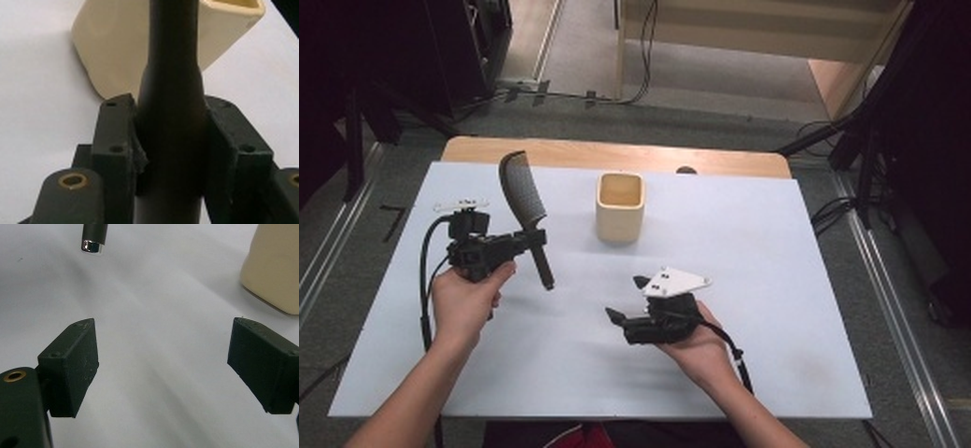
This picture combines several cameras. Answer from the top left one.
Between the surface at 57,50 and the cup @ 125,29, the greater distance from the camera belongs to the surface at 57,50.
The z-distance from the camera to the surface at 50,130 is 233 mm.
Between the cup @ 125,29 and the surface at 24,55, the distance is 78 mm.
